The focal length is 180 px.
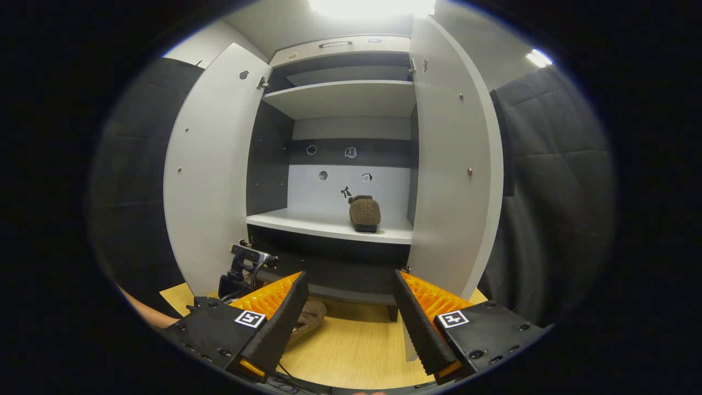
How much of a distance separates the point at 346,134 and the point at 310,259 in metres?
0.55

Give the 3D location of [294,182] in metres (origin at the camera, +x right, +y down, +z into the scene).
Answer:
(-0.240, -0.089, 0.693)

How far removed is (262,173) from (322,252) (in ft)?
1.32

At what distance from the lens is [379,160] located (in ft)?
2.09

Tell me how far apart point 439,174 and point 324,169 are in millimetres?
509

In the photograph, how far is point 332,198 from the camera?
0.68 meters

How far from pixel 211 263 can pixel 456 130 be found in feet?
1.80

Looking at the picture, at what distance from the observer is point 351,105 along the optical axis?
526mm

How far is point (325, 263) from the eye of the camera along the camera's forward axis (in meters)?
0.56

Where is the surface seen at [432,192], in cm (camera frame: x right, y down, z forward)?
(12.9, -1.8, 26.1)

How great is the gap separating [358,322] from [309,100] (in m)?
0.79

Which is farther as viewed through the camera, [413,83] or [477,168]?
[413,83]

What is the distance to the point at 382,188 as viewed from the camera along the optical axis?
25.41 inches

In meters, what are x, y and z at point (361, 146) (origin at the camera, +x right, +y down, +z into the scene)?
(0.032, -0.242, 0.641)

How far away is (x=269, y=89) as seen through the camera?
16.19 inches

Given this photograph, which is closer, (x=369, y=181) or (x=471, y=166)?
(x=471, y=166)

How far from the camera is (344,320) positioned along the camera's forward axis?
40.1 centimetres

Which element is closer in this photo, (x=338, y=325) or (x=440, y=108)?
(x=440, y=108)

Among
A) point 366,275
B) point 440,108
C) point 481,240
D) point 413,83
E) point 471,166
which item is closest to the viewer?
point 481,240

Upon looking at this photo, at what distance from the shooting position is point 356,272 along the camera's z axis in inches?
20.50

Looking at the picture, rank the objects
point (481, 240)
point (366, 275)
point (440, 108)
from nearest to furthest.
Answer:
point (481, 240), point (440, 108), point (366, 275)

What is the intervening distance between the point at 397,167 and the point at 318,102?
1.277ft

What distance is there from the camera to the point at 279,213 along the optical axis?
571mm
